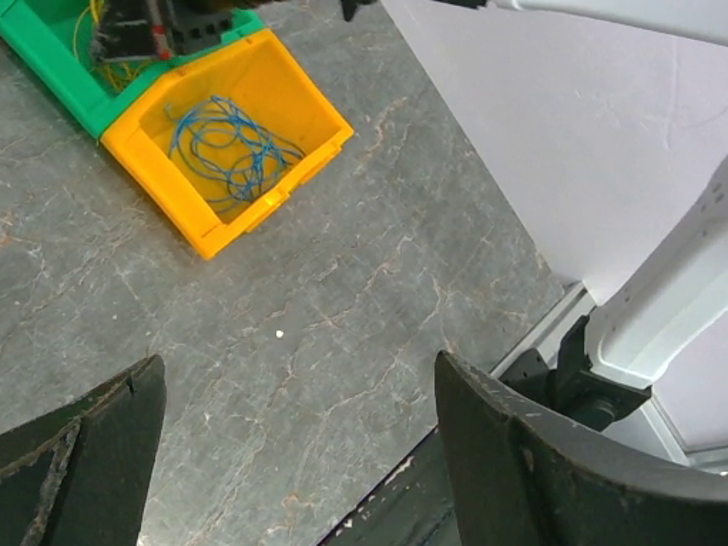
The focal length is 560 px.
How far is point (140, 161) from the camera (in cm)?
40.9
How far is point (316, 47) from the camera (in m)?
0.659
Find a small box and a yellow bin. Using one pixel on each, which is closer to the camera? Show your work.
Small box: at (36, 4), depth ≈ 41.6 cm
Yellow bin: at (251, 71), depth ≈ 50.6 cm
Comparison: 41.6 < 50.6
Closer: small box
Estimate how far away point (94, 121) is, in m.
0.405
